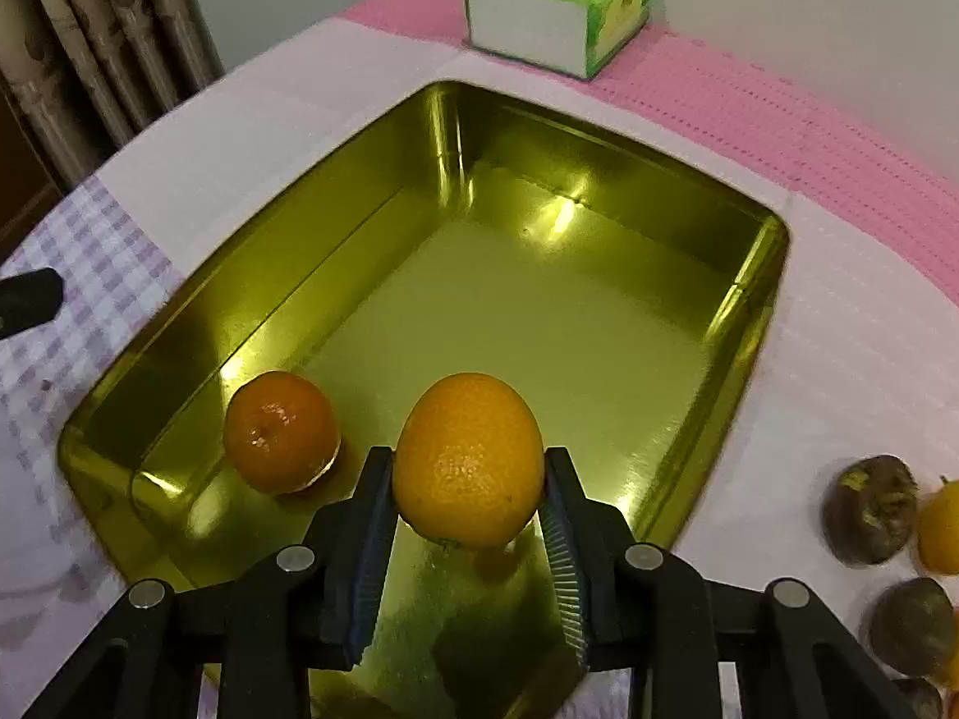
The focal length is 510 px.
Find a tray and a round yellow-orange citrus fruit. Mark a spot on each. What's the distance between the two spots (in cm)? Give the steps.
Tray: pixel (503, 236), depth ≈ 22.7 cm
Round yellow-orange citrus fruit: pixel (467, 466), depth ≈ 10.4 cm
Offset in the image plane ≈ 7.4 cm
Depth offset = 22.7 − 10.4 = 12.3 cm
Straight-line distance = √(offset in the image plane² + depth offset²) = √(7.4² + 12.3²) = 14.4 cm
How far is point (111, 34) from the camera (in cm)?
67.5
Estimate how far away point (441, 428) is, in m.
0.110
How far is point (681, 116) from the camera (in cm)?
27.8
